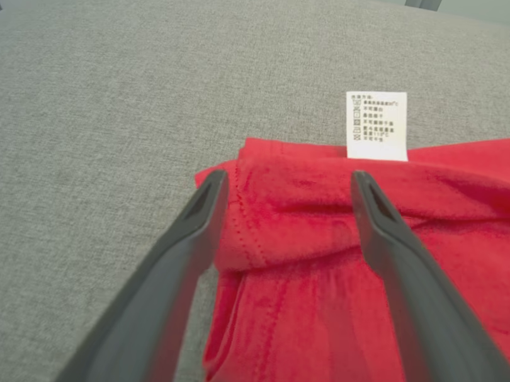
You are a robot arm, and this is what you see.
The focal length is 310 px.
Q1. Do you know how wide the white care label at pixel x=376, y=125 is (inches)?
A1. Roughly 1.0 in.

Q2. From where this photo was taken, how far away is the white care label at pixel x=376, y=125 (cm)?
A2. Roughly 12.9 cm.

